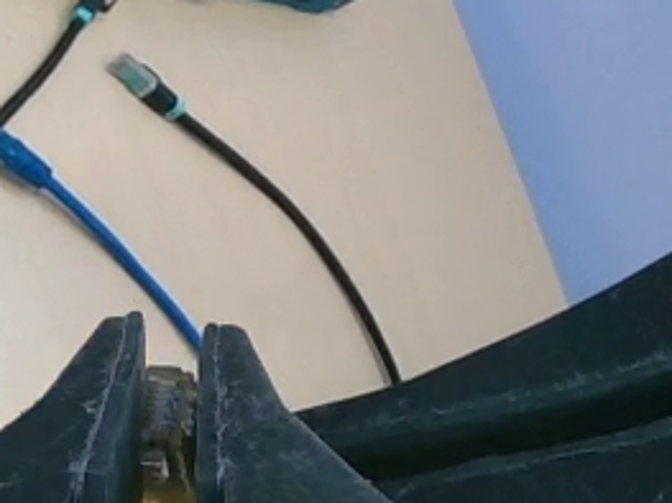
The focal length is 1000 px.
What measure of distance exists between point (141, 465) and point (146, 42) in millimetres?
407

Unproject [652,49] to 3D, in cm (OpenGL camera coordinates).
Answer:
(23.0, 14.9, -76.1)

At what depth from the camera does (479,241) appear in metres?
0.724

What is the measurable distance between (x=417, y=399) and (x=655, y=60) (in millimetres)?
668

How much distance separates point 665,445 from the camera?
0.136 metres

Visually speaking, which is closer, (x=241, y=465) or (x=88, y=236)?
(x=241, y=465)

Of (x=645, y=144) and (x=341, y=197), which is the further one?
(x=645, y=144)

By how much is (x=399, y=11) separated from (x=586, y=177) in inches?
7.84

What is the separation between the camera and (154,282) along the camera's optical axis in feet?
1.512

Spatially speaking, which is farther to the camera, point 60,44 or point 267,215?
point 267,215

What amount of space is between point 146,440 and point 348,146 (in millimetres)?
508

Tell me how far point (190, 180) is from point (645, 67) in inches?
16.08

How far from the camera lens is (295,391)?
52.5 cm

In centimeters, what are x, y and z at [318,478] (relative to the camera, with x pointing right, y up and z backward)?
(-0.2, -2.0, -8.7)

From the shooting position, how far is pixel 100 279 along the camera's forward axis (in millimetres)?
444

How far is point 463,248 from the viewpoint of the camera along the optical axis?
0.705 meters

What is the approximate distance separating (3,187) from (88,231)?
46 mm

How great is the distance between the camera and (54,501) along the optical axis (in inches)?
3.16

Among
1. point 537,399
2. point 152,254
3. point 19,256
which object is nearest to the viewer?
point 537,399

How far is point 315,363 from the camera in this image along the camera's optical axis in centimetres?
54.3

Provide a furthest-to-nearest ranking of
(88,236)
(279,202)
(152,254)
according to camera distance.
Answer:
(279,202) > (152,254) > (88,236)

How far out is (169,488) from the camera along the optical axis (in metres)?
0.143

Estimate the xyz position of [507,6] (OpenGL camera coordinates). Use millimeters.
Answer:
(135, 197, -819)
